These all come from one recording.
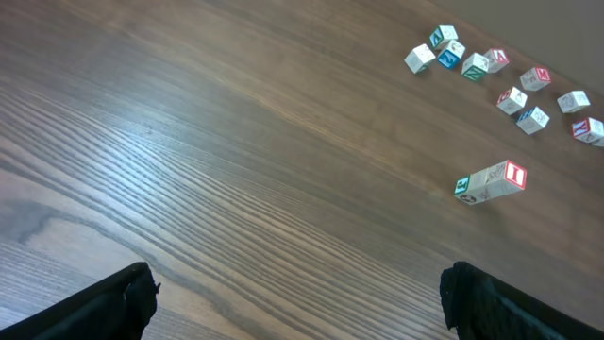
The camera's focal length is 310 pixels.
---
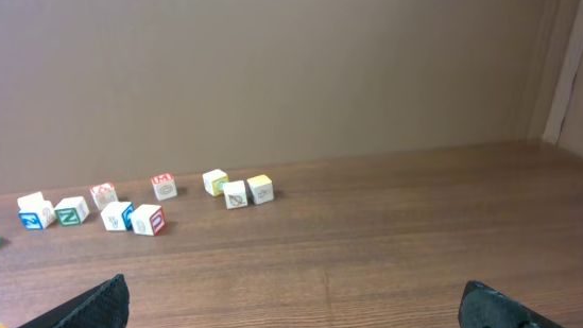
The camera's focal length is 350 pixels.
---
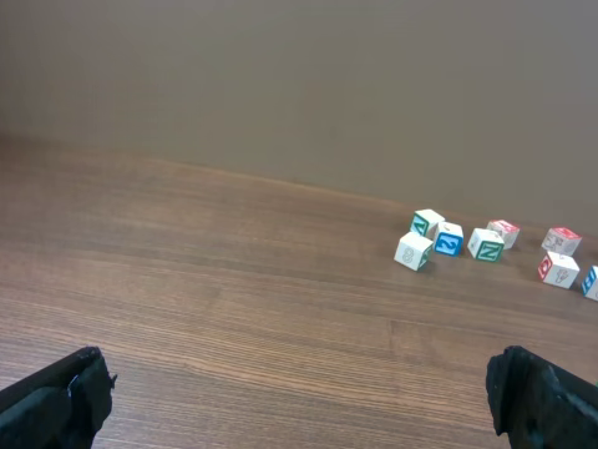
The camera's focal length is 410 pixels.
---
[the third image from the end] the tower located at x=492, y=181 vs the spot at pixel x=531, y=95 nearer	the tower located at x=492, y=181
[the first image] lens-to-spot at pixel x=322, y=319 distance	35.2 centimeters
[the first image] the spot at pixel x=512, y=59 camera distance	59.6 centimeters
